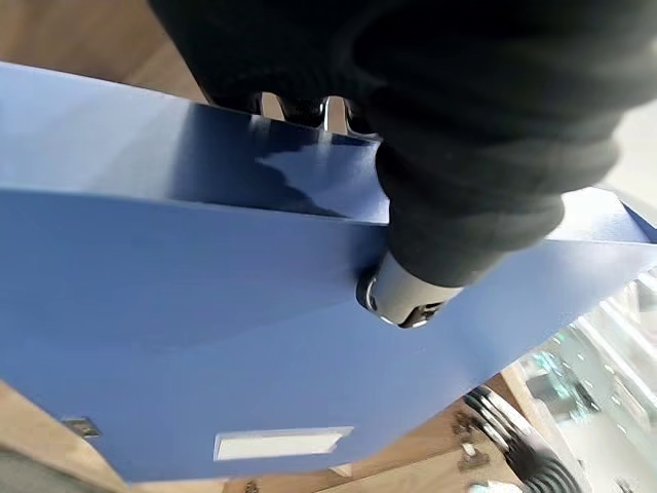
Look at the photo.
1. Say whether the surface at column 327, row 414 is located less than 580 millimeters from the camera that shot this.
yes
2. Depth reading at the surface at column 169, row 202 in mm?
80 millimeters
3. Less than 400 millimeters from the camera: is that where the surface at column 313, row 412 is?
yes
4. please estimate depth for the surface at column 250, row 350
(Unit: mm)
147 millimeters
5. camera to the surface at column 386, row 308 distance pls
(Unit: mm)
104 millimeters
